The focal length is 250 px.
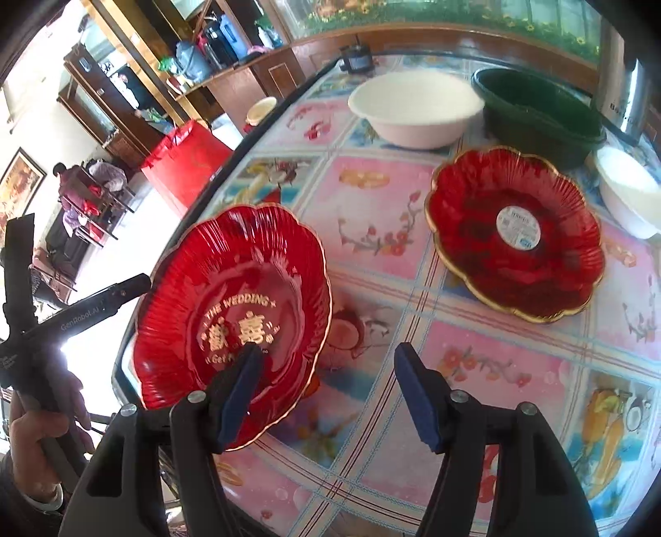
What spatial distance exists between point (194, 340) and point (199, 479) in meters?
0.20

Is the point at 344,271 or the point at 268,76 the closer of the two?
the point at 344,271

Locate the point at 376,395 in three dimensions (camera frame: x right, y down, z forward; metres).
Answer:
(0.032, 0.077, 0.155)

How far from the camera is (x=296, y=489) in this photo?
13.4cm

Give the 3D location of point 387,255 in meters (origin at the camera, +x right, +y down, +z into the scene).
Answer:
(0.047, -0.019, 0.197)

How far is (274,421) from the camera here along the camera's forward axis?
0.397 ft

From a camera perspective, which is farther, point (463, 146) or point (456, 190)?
point (463, 146)

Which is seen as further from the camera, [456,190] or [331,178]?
[331,178]

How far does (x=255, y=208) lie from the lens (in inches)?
7.98

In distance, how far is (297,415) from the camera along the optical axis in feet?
0.54

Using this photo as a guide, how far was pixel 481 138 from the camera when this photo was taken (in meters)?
0.22

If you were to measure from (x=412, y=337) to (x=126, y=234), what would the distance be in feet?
9.76

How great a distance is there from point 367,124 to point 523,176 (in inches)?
7.94

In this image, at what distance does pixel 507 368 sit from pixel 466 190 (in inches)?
5.78

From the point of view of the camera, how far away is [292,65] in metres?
1.00

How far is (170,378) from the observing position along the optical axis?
0.610 ft

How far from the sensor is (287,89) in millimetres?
1133

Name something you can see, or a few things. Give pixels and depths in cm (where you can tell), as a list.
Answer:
- white sticker (516, 230): 16.5 cm
- cream bowl (413, 107): 25.4 cm
- dark green bowl (536, 112)
- white bowl (628, 193)
